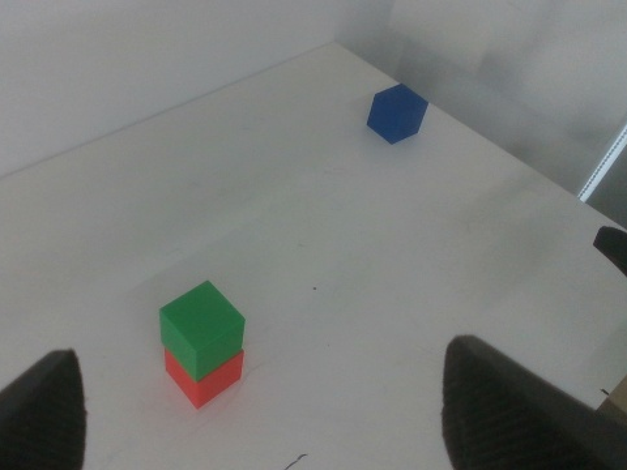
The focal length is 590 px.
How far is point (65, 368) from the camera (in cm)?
10.8
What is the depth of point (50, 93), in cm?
69.2
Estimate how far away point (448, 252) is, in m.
0.69
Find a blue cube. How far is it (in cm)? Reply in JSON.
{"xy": [399, 106], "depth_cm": 79.7}
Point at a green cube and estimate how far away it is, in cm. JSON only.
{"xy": [201, 321], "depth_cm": 47.0}
